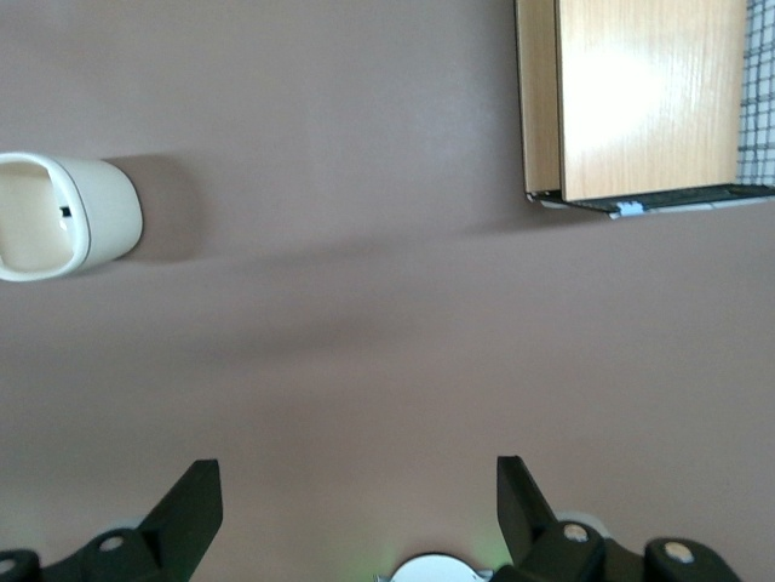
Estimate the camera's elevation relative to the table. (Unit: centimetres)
About 60.0 cm.
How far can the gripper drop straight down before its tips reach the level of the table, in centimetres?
About 46.3 cm.
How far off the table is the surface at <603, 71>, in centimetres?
About 14.2 cm.
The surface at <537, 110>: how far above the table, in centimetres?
About 2.8 cm.
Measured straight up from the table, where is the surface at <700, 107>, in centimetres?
About 14.3 cm.
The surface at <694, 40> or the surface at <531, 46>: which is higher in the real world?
The surface at <694, 40>.
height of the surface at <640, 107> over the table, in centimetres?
About 14.3 cm.
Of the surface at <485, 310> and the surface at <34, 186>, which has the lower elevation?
The surface at <485, 310>.
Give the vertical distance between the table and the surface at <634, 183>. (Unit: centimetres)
About 14.4 cm.
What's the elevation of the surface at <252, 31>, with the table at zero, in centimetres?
About 0.0 cm.
